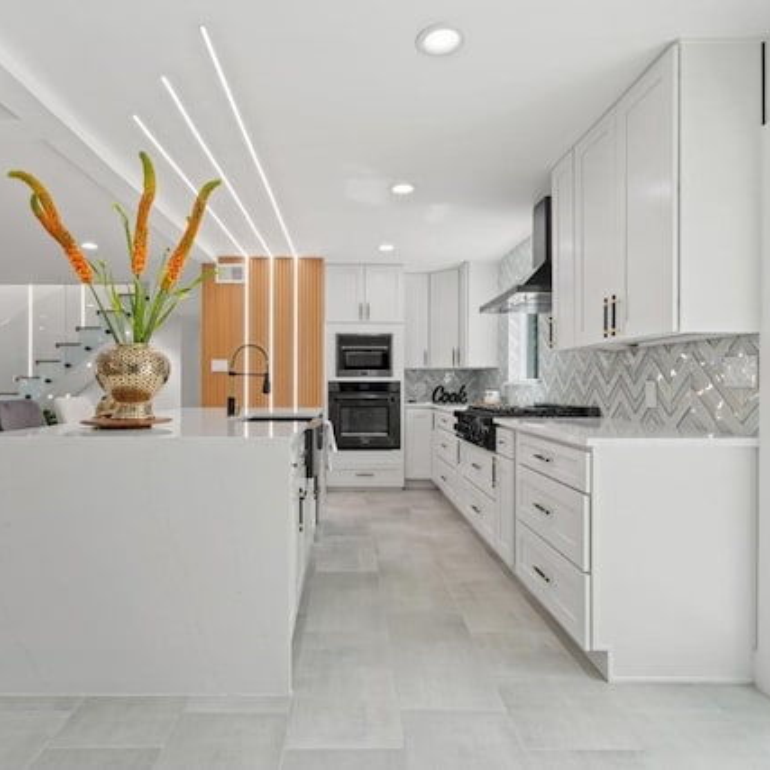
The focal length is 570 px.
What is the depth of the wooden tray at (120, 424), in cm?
204.7
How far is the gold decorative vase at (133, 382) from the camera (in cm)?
203.5
